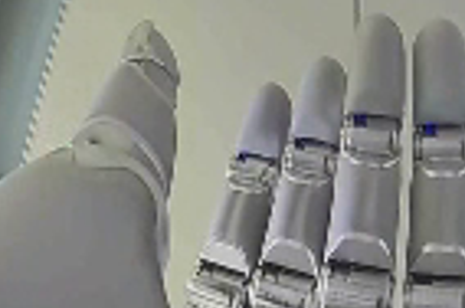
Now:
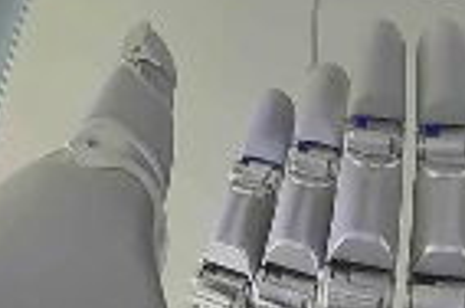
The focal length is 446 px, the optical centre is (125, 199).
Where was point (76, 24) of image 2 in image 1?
[117, 21]
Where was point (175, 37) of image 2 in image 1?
[216, 33]
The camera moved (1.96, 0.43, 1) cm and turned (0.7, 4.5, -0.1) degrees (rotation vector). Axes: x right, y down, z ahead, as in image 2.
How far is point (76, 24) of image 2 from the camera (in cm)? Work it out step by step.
Same point in image 1: (117, 21)
Lens distortion: too large to triangulate
Estimated depth ~ 119.7 cm
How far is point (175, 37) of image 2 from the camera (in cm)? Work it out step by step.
Same point in image 1: (216, 33)
Lens distortion: too large to triangulate
Estimated depth ~ 106.0 cm
